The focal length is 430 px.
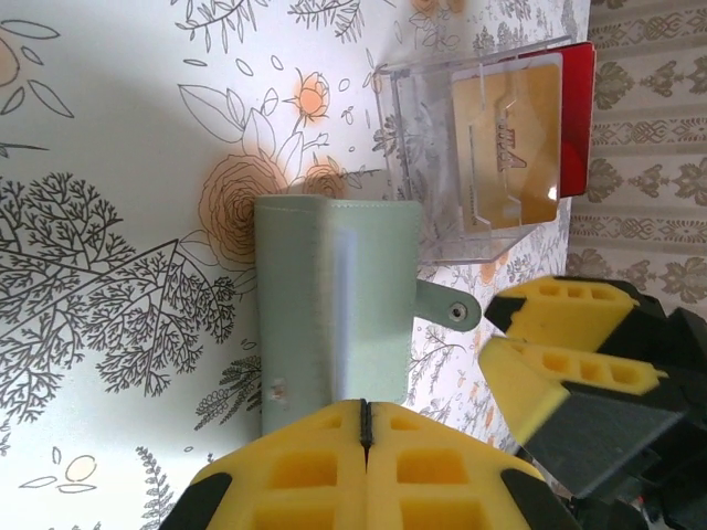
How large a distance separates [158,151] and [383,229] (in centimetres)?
8.5

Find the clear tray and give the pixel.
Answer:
[408, 120]

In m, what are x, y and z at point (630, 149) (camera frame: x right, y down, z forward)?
(0.406, -0.173, 0.634)

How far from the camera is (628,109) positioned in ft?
2.066

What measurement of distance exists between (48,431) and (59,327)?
0.027 metres

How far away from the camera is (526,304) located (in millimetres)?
207

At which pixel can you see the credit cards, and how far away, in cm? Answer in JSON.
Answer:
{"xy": [509, 144], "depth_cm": 23.1}

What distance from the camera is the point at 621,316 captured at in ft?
0.642

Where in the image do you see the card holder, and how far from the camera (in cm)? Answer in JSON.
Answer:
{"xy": [322, 309], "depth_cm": 14.7}

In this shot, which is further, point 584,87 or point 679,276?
point 679,276

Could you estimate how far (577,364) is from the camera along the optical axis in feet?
0.534

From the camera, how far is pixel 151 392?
13.0 centimetres

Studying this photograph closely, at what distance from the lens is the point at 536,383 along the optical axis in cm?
16.0

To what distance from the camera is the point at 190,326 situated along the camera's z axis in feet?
0.456

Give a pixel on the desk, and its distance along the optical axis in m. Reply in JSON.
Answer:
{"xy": [111, 166], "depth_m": 0.114}

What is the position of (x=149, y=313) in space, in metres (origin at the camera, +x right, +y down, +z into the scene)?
(-0.062, 0.014, 0.127)

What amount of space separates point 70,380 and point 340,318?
0.082 m

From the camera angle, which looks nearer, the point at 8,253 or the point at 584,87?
the point at 8,253

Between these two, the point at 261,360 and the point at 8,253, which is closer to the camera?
the point at 8,253

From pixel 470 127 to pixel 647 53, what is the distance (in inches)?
22.40

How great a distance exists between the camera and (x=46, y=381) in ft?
0.351
